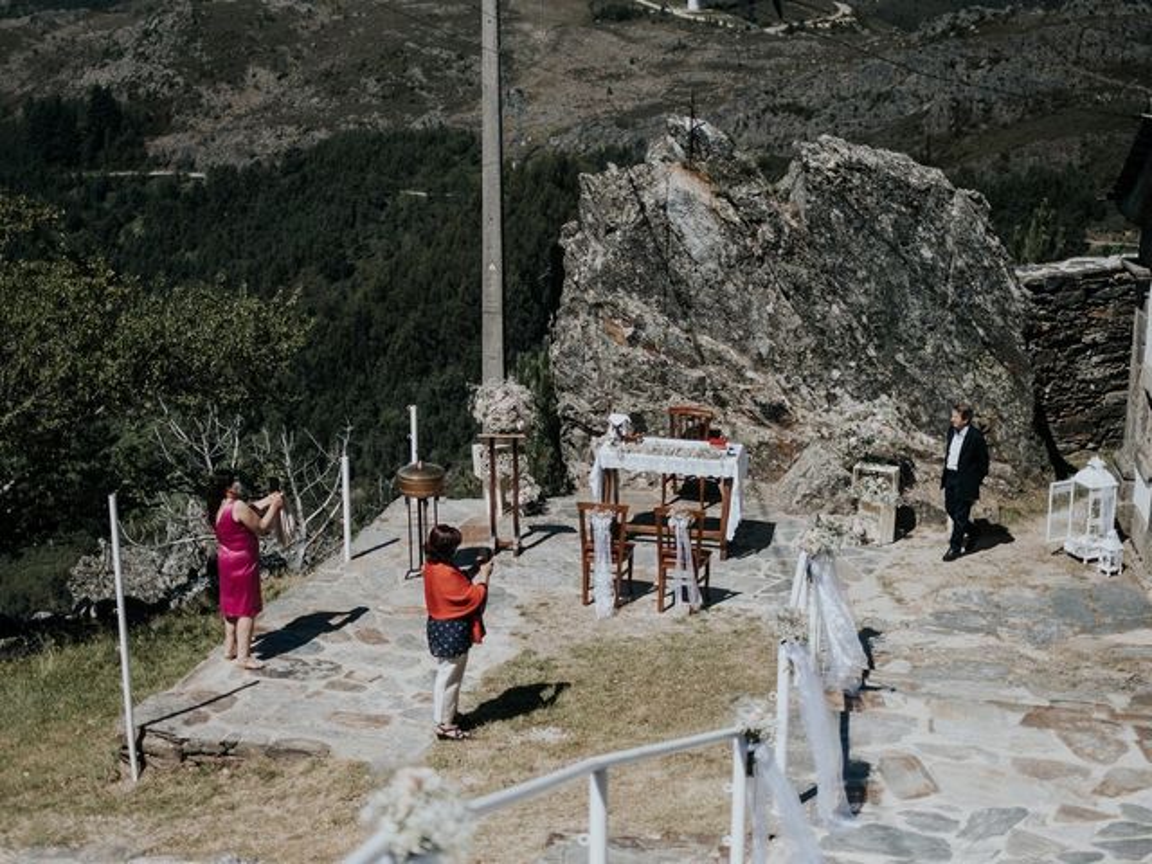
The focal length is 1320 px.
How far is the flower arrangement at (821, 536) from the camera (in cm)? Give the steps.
Edge pixels: (799, 536), (844, 536)
Real span ≈ 31.1 cm
Span in pixels = 844 - 799 = 45 px
Depth = focal length × real span / span in pixels = 1320 × 31.1 / 45 = 912.3 cm
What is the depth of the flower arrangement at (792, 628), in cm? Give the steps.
Edge pixels: (790, 607), (790, 642)
Real span ≈ 20.6 cm
Span in pixels = 642 - 607 = 35 px
Depth = focal length × real span / span in pixels = 1320 × 20.6 / 35 = 776.9 cm
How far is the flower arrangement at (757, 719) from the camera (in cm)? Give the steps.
Edge pixels: (758, 697), (758, 741)
Real span ≈ 19.7 cm
Span in pixels = 741 - 697 = 44 px
Depth = focal length × real span / span in pixels = 1320 × 19.7 / 44 = 591.0 cm
